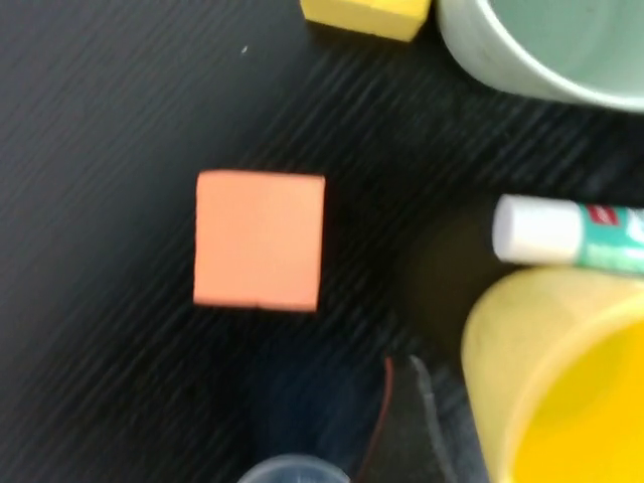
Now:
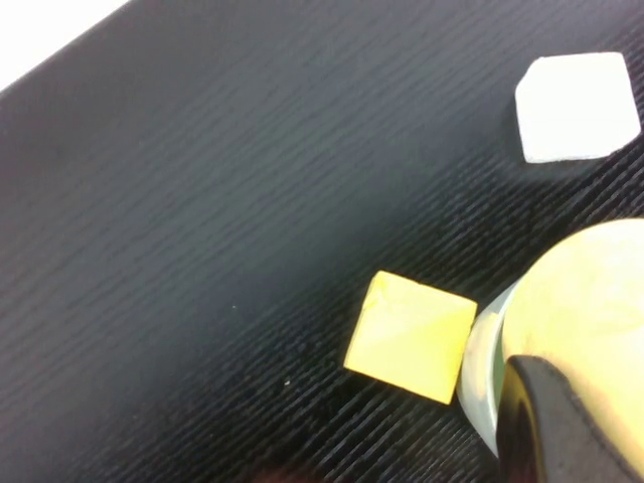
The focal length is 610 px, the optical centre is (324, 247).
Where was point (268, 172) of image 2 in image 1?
out of view
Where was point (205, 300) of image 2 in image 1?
out of view
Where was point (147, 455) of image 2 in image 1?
[122, 161]
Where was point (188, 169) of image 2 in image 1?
out of view
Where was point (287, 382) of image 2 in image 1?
[259, 63]
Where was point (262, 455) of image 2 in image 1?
[244, 145]
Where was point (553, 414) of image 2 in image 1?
on the gripper
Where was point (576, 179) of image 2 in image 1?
out of view
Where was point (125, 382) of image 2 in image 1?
[80, 88]
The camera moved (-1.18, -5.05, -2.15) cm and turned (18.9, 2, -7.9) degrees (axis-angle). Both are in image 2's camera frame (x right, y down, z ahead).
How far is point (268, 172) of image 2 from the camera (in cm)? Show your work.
Match in image 1: out of view, so can't triangulate
Depth ≈ 27.6 cm
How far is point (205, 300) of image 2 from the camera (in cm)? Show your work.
Match in image 1: out of view, so can't triangulate
Depth ≈ 26.2 cm
